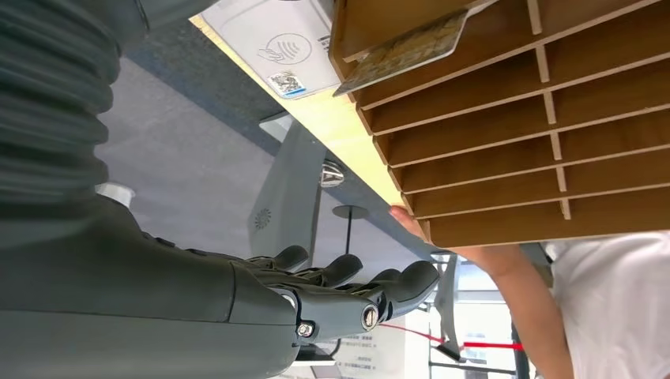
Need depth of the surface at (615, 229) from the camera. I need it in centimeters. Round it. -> Around 21 centimeters
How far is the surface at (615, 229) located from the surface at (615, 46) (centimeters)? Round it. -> Around 12 centimeters
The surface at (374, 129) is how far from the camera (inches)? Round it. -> Around 9 inches
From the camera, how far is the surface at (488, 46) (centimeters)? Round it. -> Around 17 centimeters
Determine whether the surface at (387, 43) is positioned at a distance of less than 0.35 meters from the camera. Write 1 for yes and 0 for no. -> 1
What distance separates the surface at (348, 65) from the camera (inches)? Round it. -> Around 8 inches
